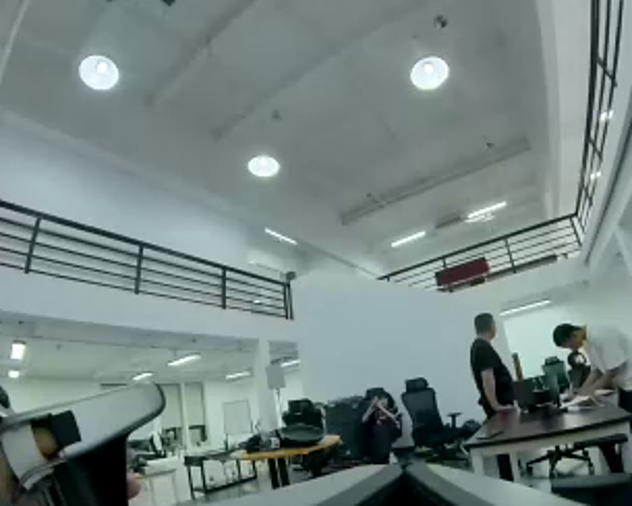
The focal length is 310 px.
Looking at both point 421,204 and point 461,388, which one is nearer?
point 461,388

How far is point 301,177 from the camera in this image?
290.38 inches

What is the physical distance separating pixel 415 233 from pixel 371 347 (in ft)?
17.77

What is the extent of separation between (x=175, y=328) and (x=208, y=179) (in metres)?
3.37

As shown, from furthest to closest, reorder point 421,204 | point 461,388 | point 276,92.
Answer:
point 421,204 → point 276,92 → point 461,388

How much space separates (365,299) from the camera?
549.2 centimetres

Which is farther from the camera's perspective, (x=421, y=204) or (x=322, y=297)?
(x=421, y=204)

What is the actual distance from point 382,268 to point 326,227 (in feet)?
8.27

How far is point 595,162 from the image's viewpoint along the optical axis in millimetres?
3201

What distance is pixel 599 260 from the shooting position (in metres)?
3.52

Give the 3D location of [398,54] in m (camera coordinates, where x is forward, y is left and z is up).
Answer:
(4.717, -1.145, 3.251)

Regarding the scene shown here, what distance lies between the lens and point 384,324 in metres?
5.07

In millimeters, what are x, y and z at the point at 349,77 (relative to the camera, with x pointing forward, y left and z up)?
(5181, -428, 2976)

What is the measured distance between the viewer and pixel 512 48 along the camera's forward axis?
165.09 inches

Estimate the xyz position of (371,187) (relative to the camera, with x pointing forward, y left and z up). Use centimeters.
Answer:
(782.7, -133.8, 164.9)

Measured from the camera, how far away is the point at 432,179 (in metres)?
7.44

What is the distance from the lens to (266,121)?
5944mm

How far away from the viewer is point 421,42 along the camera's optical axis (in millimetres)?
4470

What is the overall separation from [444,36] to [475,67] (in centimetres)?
84.1

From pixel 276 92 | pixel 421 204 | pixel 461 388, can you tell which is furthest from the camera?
pixel 421 204

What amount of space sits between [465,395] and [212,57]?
6.38 metres

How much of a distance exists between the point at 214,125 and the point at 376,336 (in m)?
4.81
